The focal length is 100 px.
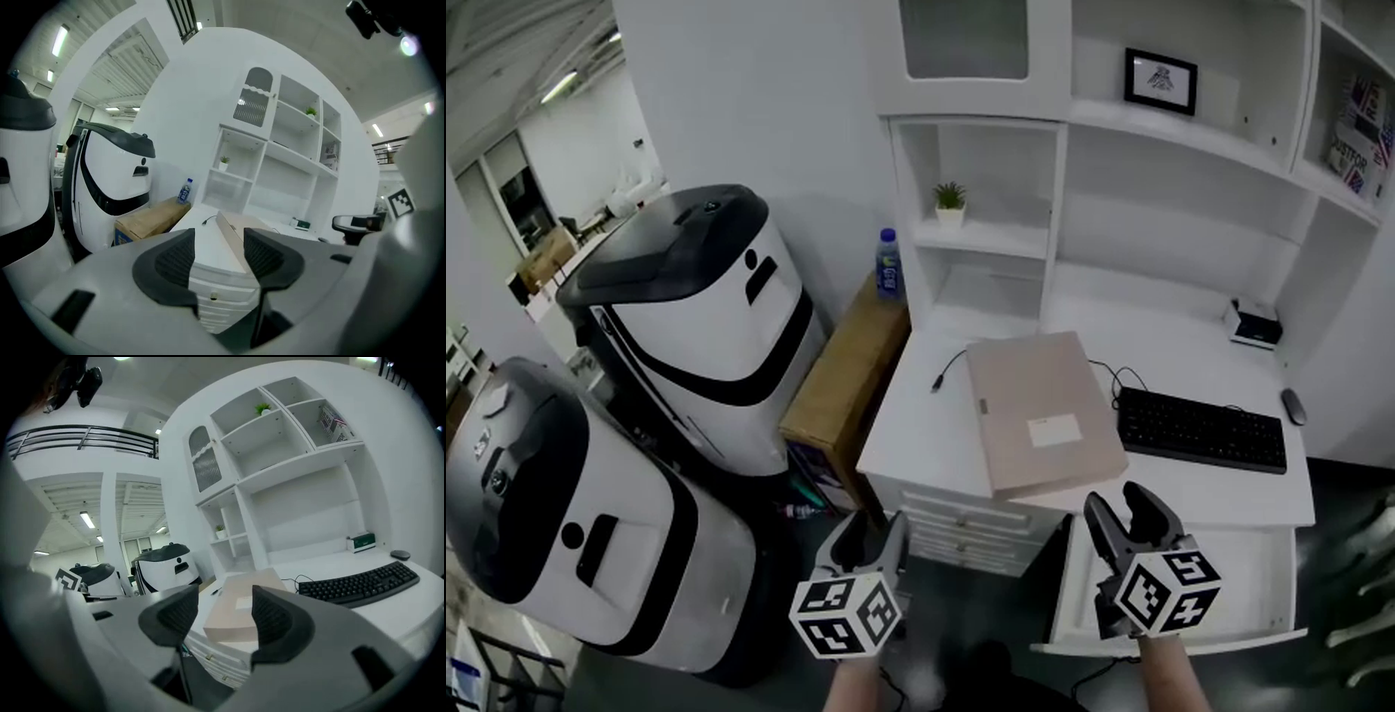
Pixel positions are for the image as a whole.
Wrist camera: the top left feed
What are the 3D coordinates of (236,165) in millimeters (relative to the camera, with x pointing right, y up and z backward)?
(120, 95, -842)

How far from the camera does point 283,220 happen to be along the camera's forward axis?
0.809 metres

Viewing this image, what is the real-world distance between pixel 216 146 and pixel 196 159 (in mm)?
376

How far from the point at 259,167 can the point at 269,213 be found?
471mm

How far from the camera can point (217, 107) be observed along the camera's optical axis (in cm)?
89.0

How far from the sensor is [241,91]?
552 mm

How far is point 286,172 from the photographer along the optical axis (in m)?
0.847

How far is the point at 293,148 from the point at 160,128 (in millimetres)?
1292

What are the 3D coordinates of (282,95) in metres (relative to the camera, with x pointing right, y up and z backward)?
(0.577, 0.771, -0.752)

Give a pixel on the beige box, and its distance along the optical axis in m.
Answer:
(232,235), 0.343 m

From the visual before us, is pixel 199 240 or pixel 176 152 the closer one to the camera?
pixel 199 240

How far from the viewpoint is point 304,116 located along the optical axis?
0.573 m

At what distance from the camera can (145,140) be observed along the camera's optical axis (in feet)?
1.995

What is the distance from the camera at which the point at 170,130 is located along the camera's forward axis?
925 mm

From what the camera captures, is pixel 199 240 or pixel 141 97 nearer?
pixel 199 240

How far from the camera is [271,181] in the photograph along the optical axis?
33.66 inches

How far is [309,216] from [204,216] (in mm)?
951

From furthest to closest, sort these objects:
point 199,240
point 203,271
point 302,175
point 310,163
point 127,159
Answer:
point 302,175 > point 310,163 > point 127,159 > point 199,240 > point 203,271
